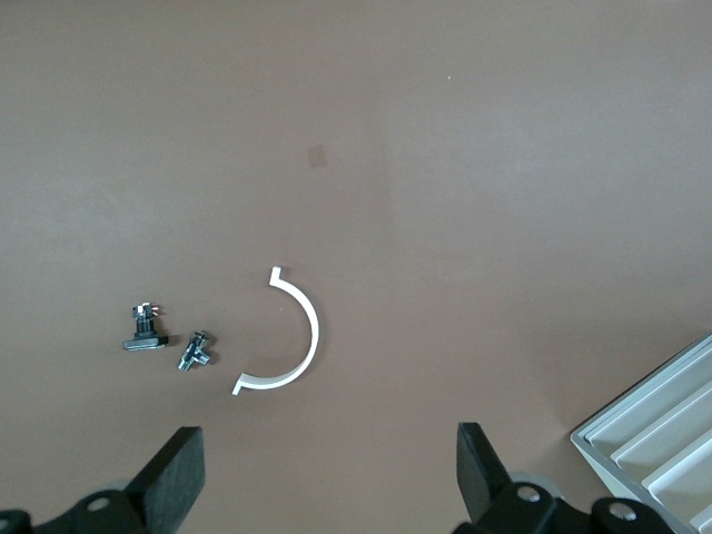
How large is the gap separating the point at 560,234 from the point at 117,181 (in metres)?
0.64

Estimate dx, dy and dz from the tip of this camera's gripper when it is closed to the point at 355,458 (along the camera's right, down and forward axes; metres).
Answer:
(0.004, 0.221, 0.485)

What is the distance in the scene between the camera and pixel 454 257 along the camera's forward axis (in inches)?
24.53

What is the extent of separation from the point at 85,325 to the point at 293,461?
36.4cm

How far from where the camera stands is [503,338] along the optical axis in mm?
637

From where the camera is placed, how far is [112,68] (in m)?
0.58

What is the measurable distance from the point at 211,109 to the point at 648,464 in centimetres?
73.9

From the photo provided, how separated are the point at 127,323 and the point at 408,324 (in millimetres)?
408

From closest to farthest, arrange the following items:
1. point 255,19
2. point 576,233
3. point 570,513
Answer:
point 570,513 → point 255,19 → point 576,233

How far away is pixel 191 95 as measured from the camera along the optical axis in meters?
0.59

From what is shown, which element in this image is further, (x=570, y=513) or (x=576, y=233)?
(x=576, y=233)

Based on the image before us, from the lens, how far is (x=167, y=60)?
1.920 ft

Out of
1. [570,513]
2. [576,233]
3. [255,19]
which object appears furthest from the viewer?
[576,233]

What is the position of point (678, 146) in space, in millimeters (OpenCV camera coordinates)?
(458, -180, 614)

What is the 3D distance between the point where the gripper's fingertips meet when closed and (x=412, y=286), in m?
0.47

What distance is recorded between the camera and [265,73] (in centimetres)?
59.0

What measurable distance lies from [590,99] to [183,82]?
569 millimetres

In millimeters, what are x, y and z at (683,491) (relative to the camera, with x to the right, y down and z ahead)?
(368, 249, 486)

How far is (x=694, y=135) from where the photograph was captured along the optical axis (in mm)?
612

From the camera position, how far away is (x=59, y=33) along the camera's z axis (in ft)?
1.90

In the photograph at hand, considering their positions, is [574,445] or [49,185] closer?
[49,185]

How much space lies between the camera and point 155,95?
58.9 cm

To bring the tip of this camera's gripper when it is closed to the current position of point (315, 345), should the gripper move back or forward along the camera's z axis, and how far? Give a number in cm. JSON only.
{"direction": "forward", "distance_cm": 45.8}

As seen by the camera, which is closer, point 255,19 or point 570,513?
point 570,513

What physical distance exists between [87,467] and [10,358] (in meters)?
0.20

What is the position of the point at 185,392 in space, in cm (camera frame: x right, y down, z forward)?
(-25.7, 17.7, 63.3)

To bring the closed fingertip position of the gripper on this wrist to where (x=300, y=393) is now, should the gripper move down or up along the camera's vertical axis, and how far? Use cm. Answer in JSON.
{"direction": "down", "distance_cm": 11.7}
